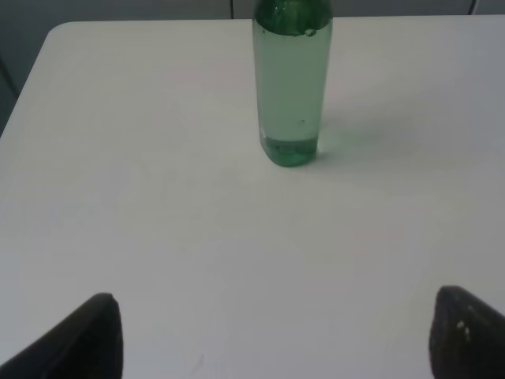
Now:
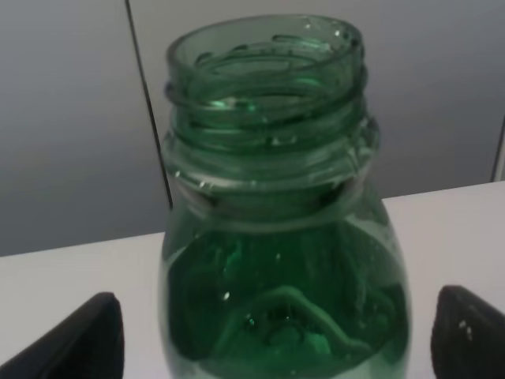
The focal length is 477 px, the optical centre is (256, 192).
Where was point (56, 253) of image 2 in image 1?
[166, 23]
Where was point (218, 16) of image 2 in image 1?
out of view
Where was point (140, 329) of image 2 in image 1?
[216, 68]
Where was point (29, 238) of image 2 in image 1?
[132, 17]
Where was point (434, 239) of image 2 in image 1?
[391, 46]
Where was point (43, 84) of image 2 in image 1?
out of view
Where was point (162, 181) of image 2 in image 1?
out of view
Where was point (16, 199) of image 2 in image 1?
out of view
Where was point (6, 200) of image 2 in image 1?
out of view
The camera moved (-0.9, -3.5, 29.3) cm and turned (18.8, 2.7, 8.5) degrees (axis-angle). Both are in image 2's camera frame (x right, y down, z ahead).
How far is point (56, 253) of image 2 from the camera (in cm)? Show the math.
Match in image 1: (166, 23)
Lens distortion: small
Without the rotation = (166, 23) rotated by (-18.8, -2.7, -8.5) degrees = (136, 201)
Parallax in x = 136 − 56 = 80 px
Pixels from centre = 136 − 256 = -120 px
Depth = (focal length × move right − pixels from centre × move ahead) ÷ parallax = (477 × (-0.9) − (-120) × 29.3) ÷ 80 = (-429.3 − (-3516)) ÷ 80 = 3086.7 ÷ 80 = 38.6 cm
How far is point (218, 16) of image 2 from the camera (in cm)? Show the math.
Match in image 1: out of view, so can't triangulate
Depth ≈ 44.9 cm
